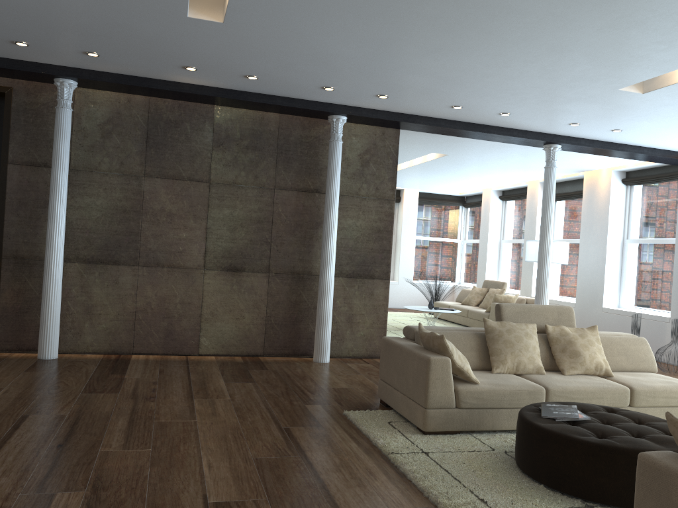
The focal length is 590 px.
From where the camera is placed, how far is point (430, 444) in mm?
4051

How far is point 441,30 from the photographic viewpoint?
4.37 metres

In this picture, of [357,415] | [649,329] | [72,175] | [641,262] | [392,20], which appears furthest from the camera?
[641,262]

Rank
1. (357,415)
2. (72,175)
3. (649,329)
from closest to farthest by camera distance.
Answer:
(357,415) < (72,175) < (649,329)

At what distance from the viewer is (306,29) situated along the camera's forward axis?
4518 mm

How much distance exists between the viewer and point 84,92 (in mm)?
6383

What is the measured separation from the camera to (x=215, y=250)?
6.80 meters

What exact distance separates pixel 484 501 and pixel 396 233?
1201 cm

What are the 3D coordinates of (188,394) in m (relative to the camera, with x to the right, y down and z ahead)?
(-1.29, 1.20, 5.02)

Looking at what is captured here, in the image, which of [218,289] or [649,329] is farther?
[649,329]

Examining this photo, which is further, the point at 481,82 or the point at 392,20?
the point at 481,82

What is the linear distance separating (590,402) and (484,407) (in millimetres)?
931

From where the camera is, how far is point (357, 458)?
372 cm

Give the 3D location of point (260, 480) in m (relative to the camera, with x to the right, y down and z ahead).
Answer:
(-0.44, 1.26, 3.27)

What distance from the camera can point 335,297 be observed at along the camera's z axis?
7207 millimetres

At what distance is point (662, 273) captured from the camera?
9.17 meters

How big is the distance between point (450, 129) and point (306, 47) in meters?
2.82

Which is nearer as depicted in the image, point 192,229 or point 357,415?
point 357,415

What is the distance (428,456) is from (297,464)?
2.86 ft

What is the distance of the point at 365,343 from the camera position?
7.33 metres

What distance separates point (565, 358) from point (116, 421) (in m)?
3.63

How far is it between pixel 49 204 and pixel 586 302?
338 inches

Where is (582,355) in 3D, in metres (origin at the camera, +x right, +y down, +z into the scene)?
(2.08, 0.87, 5.00)
